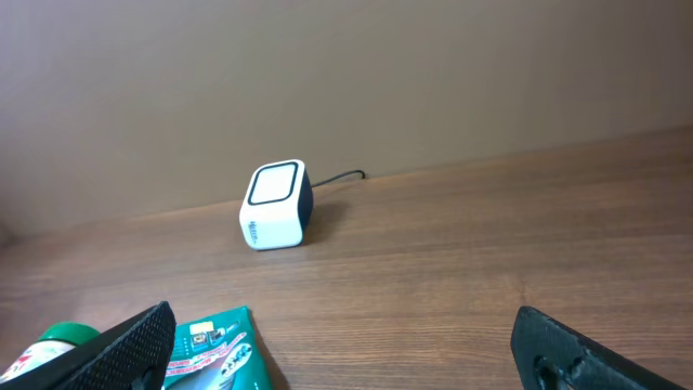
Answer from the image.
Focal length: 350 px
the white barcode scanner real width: 10.4 cm
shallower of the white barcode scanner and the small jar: The small jar
